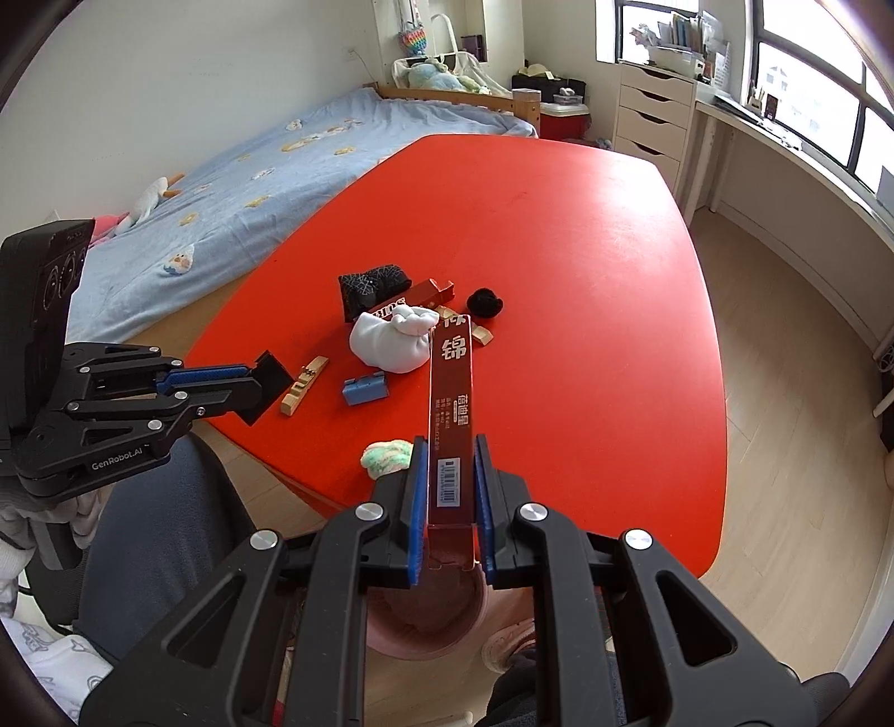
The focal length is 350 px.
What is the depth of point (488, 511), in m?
0.082
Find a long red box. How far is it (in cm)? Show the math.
Position in the image: (451, 414)
Opposite edges: (429, 442), (472, 441)
Span in the image = √((472 - 429)² + (442 - 441)²) = 43 px
Actual span ≈ 1.4 cm
Distance from the camera = focal length · actual span / span in the image = 350 · 1.4 / 43 = 11.4 cm
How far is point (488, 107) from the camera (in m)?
0.878
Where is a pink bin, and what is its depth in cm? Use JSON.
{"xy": [431, 621], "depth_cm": 47.6}
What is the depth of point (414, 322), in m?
0.237
